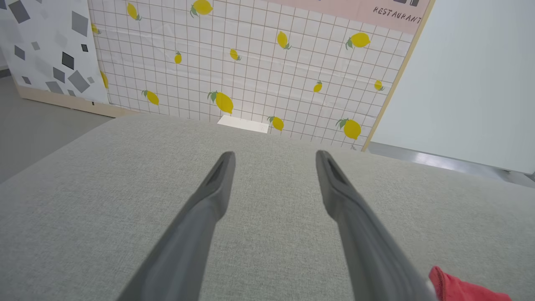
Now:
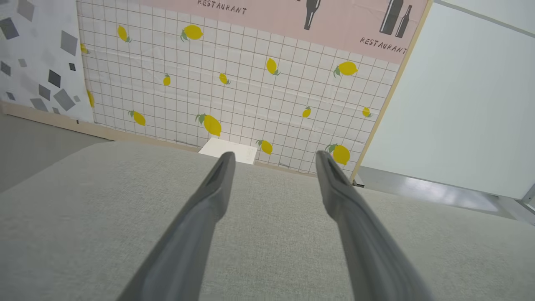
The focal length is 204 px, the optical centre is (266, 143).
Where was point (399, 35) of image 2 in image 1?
[414, 3]
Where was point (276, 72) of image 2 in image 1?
[287, 46]
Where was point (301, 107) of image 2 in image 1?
[312, 81]
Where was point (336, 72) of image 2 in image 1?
[348, 44]
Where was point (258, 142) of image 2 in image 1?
[269, 118]
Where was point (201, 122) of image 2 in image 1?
[213, 100]
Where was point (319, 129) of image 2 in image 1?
[330, 104]
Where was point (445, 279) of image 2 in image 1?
[456, 228]
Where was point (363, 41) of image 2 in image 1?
[376, 10]
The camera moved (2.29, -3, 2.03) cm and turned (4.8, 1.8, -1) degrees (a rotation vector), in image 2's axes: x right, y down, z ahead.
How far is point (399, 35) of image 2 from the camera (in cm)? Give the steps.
Same point in image 1: (414, 3)
Lens distortion: too large to triangulate
Estimated depth ≈ 71.5 cm
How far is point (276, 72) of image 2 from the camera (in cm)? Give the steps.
Same point in image 1: (287, 46)
Lens distortion: small
Without the rotation = (287, 46) rotated by (-4.8, -1.8, 1) degrees = (281, 67)
Disparity in x = 281 − 276 = 5 px, too small to triangulate
Estimated depth ≈ 79.9 cm
